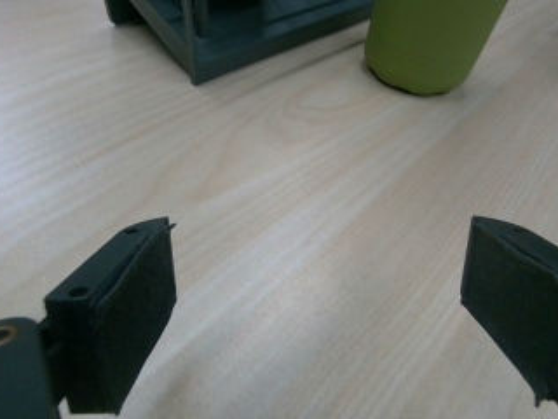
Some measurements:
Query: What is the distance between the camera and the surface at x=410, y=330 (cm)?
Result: 13.3cm.
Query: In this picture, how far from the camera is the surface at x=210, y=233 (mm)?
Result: 152mm.
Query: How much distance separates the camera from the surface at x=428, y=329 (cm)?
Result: 13.4cm.
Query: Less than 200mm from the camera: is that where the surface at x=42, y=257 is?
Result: Yes.
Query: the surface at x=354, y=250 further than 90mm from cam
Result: Yes.
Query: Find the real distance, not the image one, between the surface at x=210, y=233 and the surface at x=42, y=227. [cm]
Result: 6.3cm.
